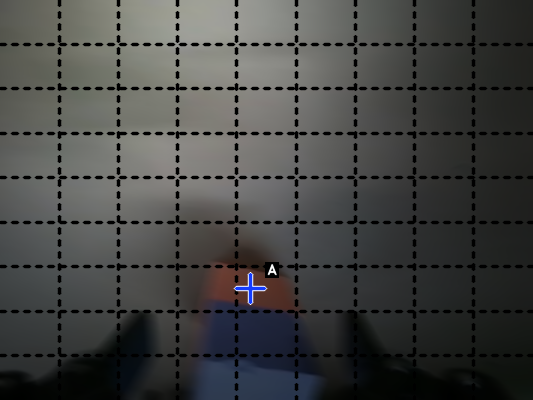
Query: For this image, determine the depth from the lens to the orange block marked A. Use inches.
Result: 9.1 inches
